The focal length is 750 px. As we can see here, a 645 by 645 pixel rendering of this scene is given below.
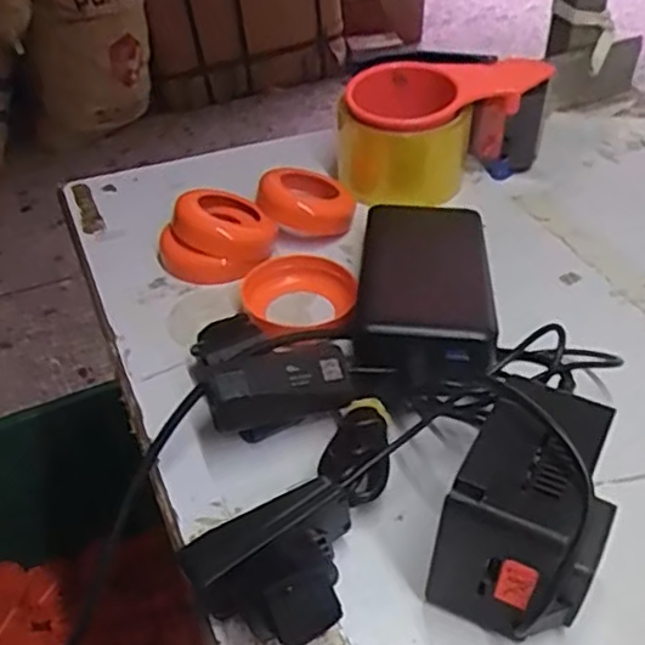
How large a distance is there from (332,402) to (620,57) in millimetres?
455

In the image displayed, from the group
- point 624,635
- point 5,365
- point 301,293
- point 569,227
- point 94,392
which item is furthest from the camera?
point 5,365

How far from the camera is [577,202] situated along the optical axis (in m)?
0.545

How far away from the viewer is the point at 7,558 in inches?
41.99

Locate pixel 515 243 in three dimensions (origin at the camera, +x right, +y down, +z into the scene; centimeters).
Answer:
(12.6, -5.1, 49.9)

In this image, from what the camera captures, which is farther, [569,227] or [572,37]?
[572,37]

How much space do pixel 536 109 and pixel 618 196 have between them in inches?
3.40

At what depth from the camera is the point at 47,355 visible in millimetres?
1613

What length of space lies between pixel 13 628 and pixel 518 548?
3.223 feet

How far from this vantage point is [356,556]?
319 mm

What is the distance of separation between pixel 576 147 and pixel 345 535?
0.402 m

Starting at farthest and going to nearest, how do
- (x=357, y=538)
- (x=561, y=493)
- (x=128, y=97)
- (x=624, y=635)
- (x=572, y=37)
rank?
1. (x=128, y=97)
2. (x=572, y=37)
3. (x=357, y=538)
4. (x=624, y=635)
5. (x=561, y=493)

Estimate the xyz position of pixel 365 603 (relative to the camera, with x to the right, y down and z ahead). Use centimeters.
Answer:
(1.8, 11.8, 30.3)

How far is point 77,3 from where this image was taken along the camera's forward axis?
225.2 centimetres

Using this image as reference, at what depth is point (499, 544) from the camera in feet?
0.849

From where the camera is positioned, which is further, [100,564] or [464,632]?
[100,564]

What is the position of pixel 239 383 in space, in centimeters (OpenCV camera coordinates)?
(-3.7, 2.8, 33.4)

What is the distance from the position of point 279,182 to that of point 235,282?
85 millimetres

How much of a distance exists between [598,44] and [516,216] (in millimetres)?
190

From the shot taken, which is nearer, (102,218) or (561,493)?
(561,493)

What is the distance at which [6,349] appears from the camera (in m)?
1.660

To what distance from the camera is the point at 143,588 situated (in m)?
1.031

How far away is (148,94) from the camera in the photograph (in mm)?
2475
